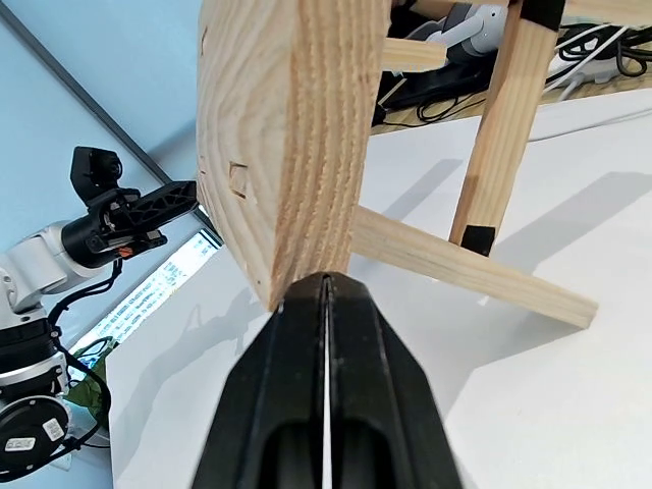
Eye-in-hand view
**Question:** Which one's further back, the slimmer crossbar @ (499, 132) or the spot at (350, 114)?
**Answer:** The slimmer crossbar @ (499, 132)

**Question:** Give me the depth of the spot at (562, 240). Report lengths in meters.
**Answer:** 0.263 m

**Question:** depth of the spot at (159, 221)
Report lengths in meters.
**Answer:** 0.282 m

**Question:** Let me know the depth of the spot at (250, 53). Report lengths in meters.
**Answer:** 0.113 m

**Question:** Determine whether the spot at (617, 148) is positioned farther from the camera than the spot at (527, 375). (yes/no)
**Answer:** Yes

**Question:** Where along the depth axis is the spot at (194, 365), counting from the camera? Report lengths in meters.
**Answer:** 0.443 m

